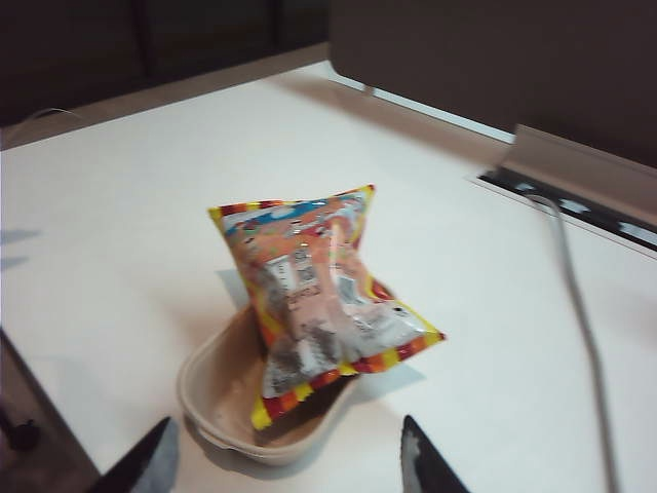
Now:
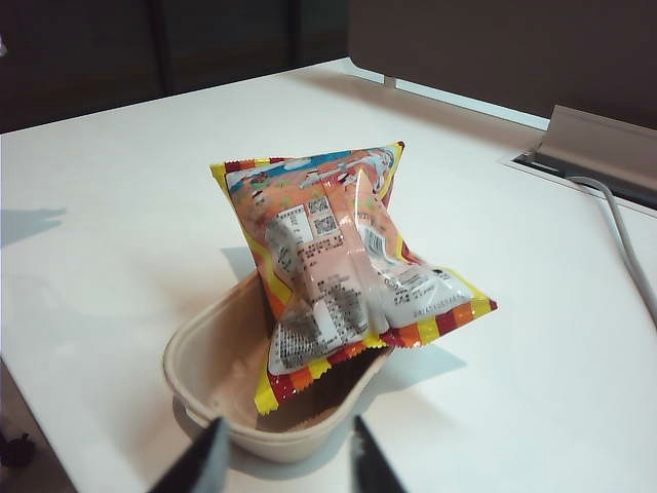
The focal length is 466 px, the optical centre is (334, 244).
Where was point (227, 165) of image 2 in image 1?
[222, 209]
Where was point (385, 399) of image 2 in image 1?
[358, 410]
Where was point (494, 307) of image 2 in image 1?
[442, 338]
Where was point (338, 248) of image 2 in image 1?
[316, 295]
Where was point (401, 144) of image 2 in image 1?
[371, 187]
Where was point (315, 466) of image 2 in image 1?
[300, 467]
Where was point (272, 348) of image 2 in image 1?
[265, 376]
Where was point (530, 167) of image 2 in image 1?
[492, 184]
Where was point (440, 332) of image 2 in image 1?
[399, 359]
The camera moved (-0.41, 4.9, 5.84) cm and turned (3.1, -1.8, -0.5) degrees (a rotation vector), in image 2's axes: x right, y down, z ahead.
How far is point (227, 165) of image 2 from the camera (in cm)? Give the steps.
Match in image 1: (222, 209)
Lens distortion: small
Without the rotation = (222, 209) rotated by (-3.1, 1.8, 0.5) degrees = (238, 234)
Shift in y = 234 − 165 = 69 px
Pixels from centre = 234 − 244 = -10 px
Depth = (focal length × move down − pixels from centre × move ahead) ÷ shift = (466 × 4.9 − (-10) × 5.84) ÷ 69 = (2283.4 − (-58.4)) ÷ 69 = 2341.8 ÷ 69 = 33.9 cm
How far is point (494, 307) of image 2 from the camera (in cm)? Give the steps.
Match in image 1: (442, 338)
Lens distortion: small
Without the rotation = (442, 338) rotated by (-3.1, 1.8, 0.5) degrees = (458, 366)
Shift in y = 366 − 307 = 59 px
Pixels from centre = 366 − 244 = 122 px
Depth = (focal length × move down − pixels from centre × move ahead) ÷ shift = (466 × 4.9 − 122 × 5.84) ÷ 59 = (2283.4 − 712.48) ÷ 59 = 1570.92 ÷ 59 = 26.6 cm
